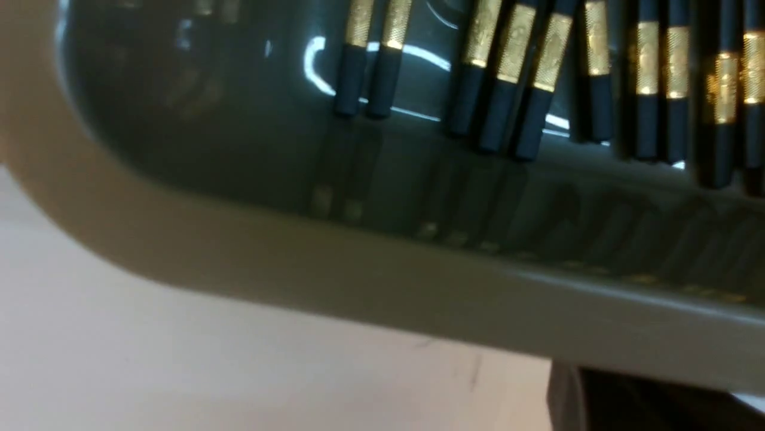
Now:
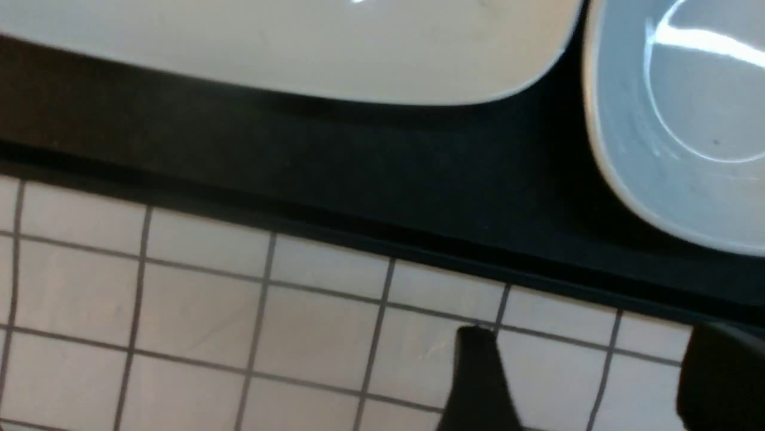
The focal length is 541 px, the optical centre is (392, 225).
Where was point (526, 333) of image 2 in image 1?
out of view
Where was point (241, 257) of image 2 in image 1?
out of view
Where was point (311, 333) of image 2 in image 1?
out of view
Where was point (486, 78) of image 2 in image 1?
out of view
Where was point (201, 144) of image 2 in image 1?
out of view
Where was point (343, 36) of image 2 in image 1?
out of view
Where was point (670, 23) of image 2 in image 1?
out of view
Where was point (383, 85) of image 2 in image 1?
out of view
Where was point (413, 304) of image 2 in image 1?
out of view
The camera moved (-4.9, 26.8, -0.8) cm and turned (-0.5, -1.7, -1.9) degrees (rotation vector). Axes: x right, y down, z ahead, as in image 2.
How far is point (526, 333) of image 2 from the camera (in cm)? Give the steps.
In image 1: out of view, so can't triangulate
Depth ≈ 20.4 cm
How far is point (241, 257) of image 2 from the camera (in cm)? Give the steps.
In image 1: out of view, so can't triangulate
Depth ≈ 19.7 cm
